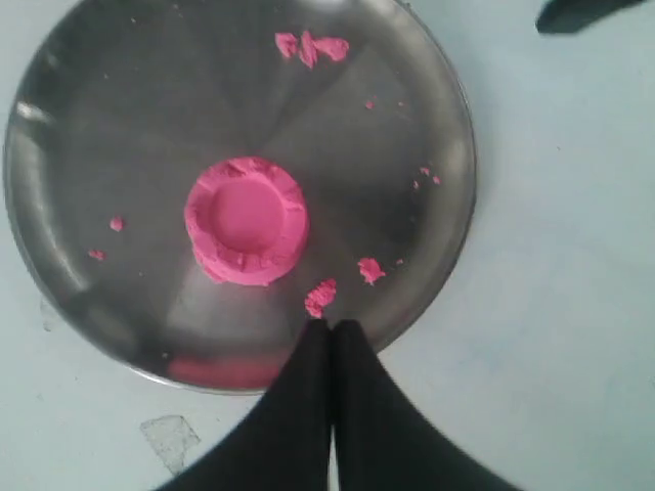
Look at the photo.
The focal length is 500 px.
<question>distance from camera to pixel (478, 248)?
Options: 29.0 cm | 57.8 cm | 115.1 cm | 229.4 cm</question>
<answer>29.0 cm</answer>
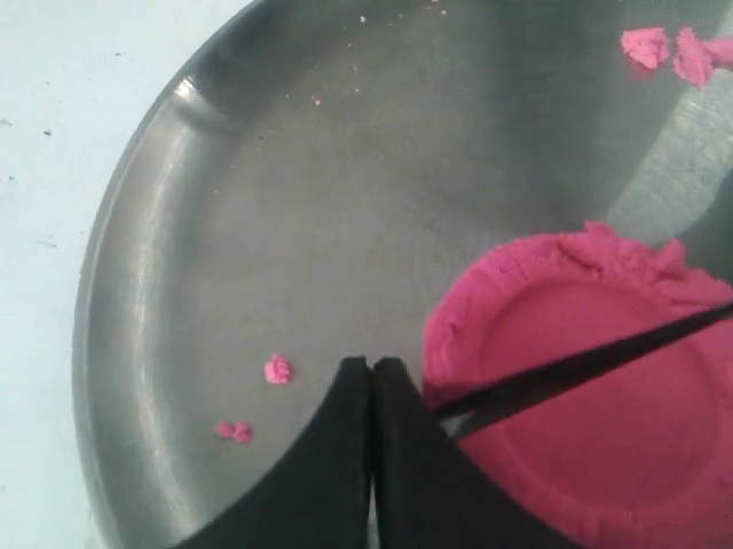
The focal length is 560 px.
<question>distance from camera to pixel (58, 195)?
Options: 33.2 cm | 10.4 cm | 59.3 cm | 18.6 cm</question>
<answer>18.6 cm</answer>
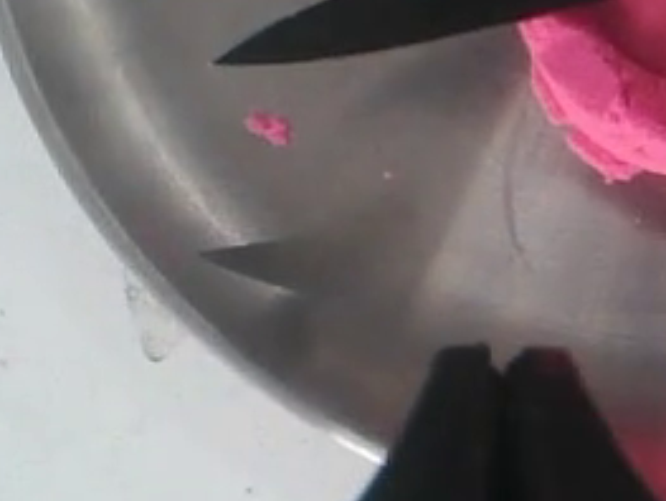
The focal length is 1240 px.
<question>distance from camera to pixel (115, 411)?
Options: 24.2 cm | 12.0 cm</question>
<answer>24.2 cm</answer>
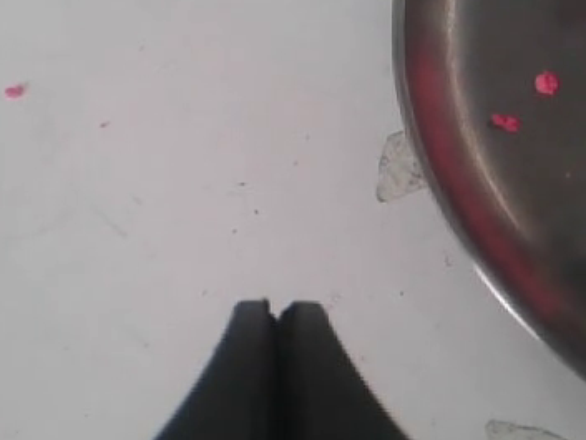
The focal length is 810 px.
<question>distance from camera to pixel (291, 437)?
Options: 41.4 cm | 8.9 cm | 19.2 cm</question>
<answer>8.9 cm</answer>
